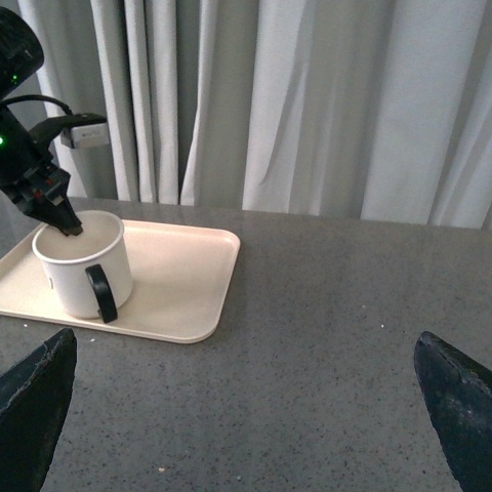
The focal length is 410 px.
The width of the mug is 8.4 centimetres.
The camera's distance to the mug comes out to 40.1 centimetres.
